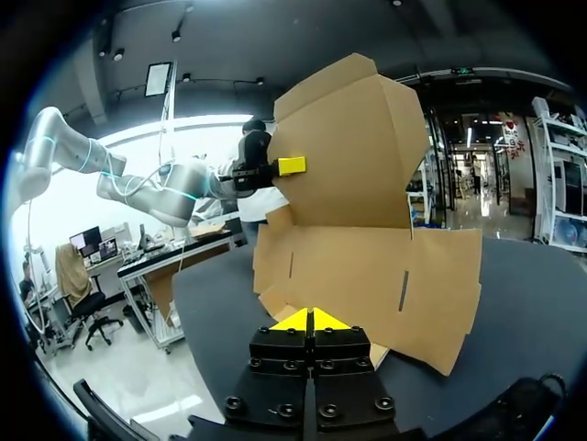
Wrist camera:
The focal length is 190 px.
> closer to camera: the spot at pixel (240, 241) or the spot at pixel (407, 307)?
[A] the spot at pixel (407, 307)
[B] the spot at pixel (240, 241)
A
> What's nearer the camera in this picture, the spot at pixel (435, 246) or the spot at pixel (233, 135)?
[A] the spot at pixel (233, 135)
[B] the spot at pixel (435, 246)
B
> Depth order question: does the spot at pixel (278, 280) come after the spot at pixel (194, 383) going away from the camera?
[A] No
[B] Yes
A
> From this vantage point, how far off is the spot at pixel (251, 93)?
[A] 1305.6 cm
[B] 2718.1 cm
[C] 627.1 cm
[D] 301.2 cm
D
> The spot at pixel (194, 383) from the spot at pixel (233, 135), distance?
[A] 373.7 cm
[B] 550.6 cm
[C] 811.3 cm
A
